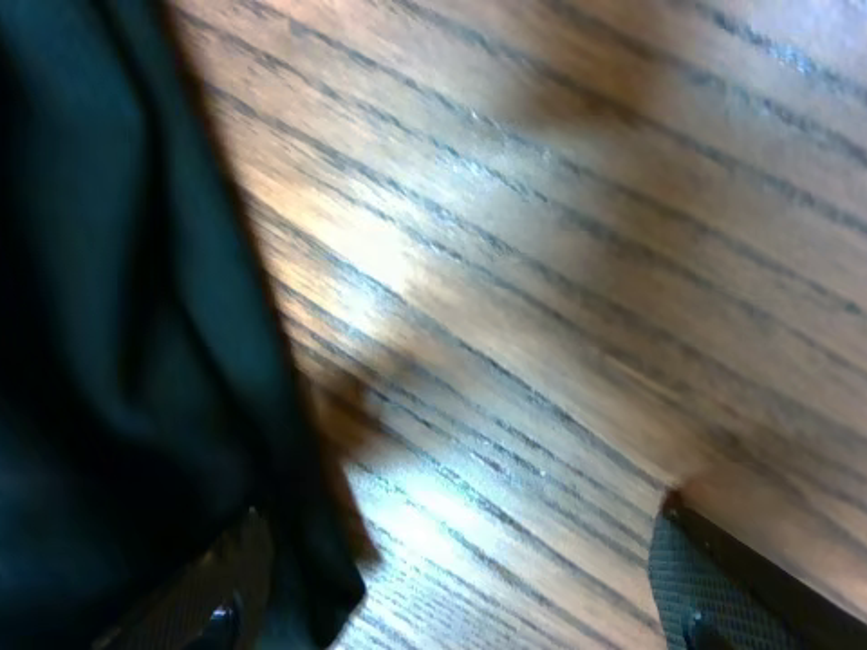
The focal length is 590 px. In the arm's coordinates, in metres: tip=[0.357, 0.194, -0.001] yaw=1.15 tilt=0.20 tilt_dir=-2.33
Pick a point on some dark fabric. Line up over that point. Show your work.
Dark fabric: pixel (96, 425)
Spot straight below the gripper: (467, 503)
Error right in the image ≈ -0.062 m
Error up in the image ≈ 0.015 m
Image right, in the arm's axes = (cos(yaw), sin(yaw)) = (cos(1.15), sin(1.15)) = (0.408, 0.913)
Image up, in the arm's axes = (-sin(yaw), cos(yaw)) = (-0.913, 0.408)
Move = error right × image right + error up × image up = -0.062 × (0.408, 0.913) + 0.015 × (-0.913, 0.408) = (-0.039, -0.050) m
New position = tip + move = (0.357, 0.194) + (-0.039, -0.050) = (0.318, 0.144) m
Distance to move = √((-0.039)² + (-0.050)²) = 0.063 m
Lined up to begin with (within 0.02 m)? 0.063 ≥ 0.02, so no
